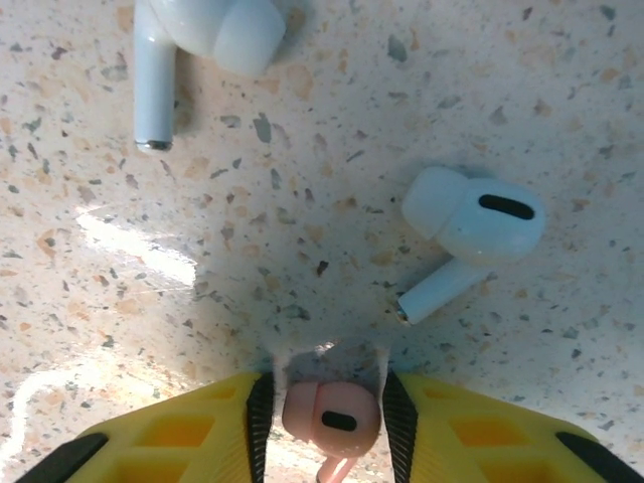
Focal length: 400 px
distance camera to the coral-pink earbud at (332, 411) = 8 centimeters
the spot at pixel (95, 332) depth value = 9 centimeters
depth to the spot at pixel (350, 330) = 9 centimeters
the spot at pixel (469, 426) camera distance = 7 centimeters
